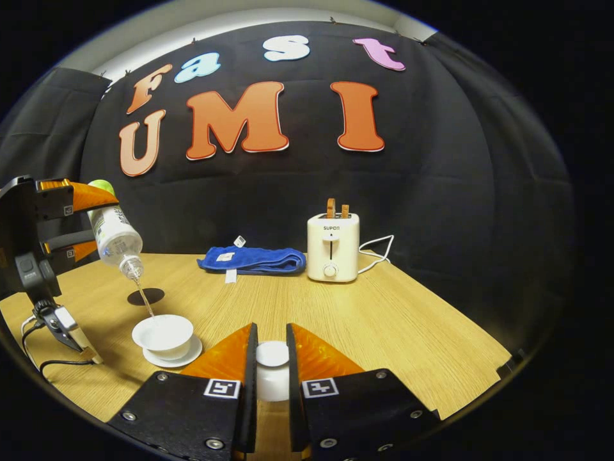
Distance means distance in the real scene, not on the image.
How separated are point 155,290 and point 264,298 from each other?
28.3 cm

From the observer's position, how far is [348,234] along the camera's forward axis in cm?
43.7

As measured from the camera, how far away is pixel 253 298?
0.398 meters

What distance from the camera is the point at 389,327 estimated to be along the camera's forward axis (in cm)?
27.2

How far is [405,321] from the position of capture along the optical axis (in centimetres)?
28.3

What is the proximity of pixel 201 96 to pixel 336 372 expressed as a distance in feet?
2.996

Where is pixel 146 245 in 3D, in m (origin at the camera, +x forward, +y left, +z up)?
(0.697, 0.701, -0.073)

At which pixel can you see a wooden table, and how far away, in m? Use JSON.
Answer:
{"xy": [369, 320], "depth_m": 0.300}

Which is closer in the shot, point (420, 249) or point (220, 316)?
point (220, 316)

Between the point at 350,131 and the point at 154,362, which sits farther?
the point at 350,131

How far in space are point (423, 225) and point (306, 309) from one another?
51.5 centimetres

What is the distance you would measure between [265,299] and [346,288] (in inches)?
7.13

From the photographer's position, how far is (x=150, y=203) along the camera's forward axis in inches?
25.71

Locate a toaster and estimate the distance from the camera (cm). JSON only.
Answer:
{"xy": [332, 248], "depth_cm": 44.9}

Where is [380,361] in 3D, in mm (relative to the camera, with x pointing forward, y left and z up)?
(198, -103, -182)

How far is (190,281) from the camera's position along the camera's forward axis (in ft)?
1.528

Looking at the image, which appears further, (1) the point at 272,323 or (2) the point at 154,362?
(1) the point at 272,323

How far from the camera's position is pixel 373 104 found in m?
0.531

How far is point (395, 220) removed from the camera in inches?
25.23
